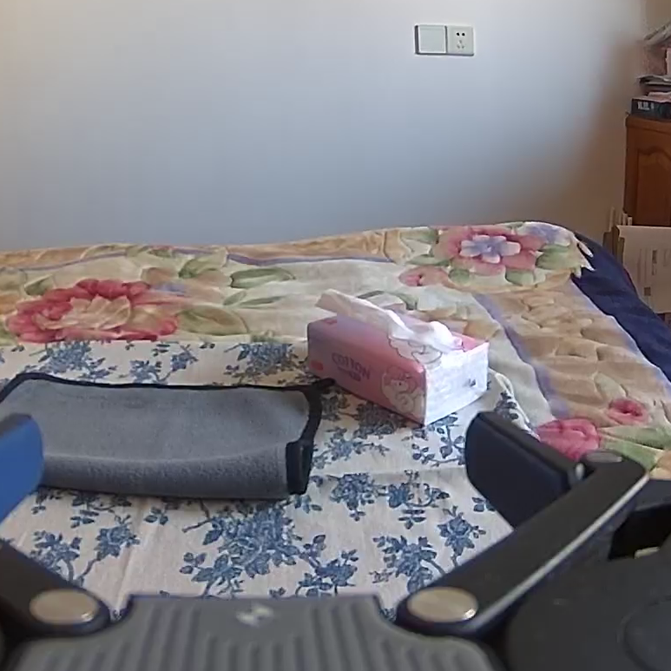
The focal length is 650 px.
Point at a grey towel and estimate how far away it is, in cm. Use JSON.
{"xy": [154, 440], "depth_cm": 50.4}
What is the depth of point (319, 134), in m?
1.814
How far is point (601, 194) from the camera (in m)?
1.780
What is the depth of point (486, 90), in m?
1.737
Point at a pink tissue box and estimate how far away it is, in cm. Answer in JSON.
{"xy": [419, 381], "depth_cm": 51.4}
